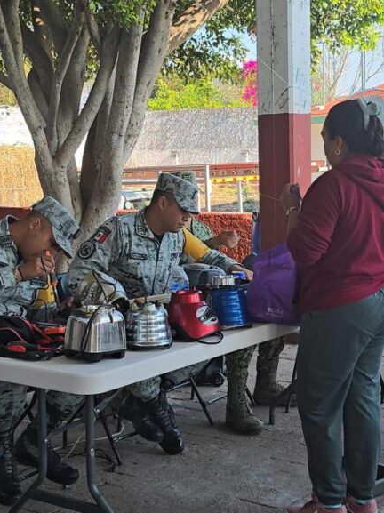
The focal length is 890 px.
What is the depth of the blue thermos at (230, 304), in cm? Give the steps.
Edges: (230, 274), (230, 328)
True size across the line of sight ≈ 24.4 cm
Size in the image = 328 − 274 = 54 px
Distance = focal length × true size / size in the image = 890 × 24.4 / 54 = 402.1 cm
